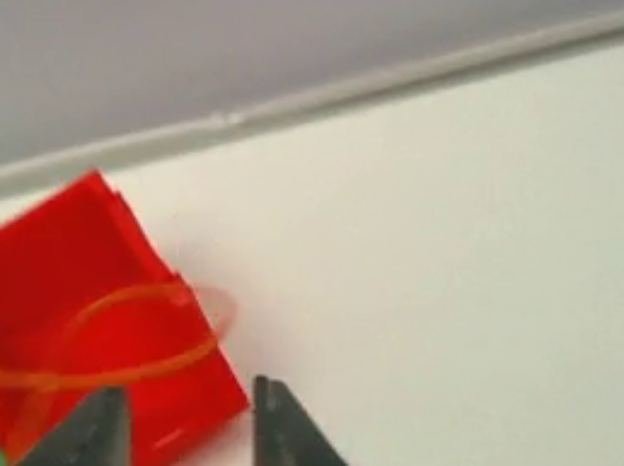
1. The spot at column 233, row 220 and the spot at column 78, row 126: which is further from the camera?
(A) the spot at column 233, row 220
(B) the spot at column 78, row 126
B
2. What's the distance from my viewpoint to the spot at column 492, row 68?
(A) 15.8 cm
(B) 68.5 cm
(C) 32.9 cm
B
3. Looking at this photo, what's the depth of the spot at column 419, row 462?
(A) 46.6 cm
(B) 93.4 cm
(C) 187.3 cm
A
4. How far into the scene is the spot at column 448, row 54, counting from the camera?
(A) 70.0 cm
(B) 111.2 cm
A
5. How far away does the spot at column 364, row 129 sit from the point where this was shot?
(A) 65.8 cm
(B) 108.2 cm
A
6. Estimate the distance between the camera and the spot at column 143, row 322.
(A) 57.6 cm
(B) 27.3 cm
A
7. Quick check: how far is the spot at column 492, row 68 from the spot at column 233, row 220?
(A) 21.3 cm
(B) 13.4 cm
A
